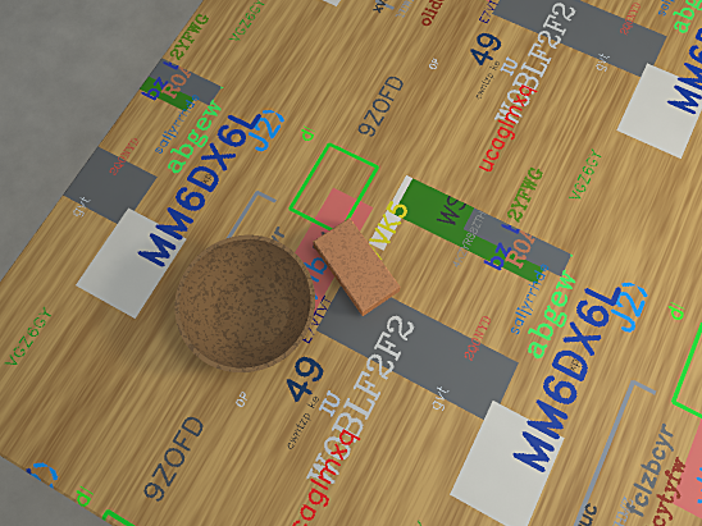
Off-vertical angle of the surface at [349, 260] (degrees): 90
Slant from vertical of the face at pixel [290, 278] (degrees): 38
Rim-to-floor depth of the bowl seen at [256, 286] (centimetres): 2.6
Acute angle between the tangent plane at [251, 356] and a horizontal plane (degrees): 51
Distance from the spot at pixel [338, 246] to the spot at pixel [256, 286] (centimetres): 6.1
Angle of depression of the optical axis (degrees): 74
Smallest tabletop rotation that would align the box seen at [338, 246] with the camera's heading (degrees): 32
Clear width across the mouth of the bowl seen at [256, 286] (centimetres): 8.1
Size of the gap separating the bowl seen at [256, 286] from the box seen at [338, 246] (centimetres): 2.0
